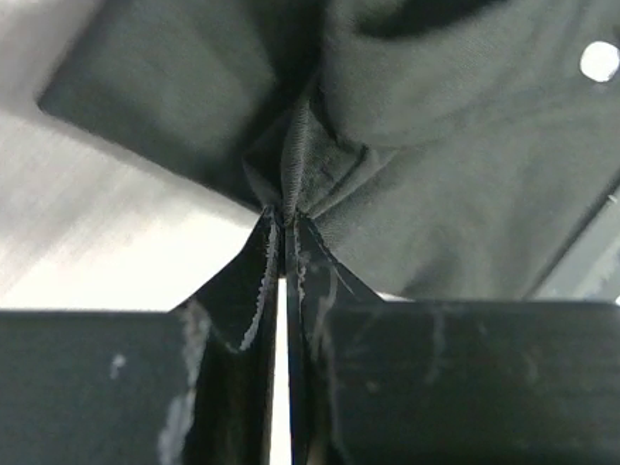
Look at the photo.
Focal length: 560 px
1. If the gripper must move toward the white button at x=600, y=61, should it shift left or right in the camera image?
Right.
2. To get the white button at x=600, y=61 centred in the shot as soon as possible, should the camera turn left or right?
Right.
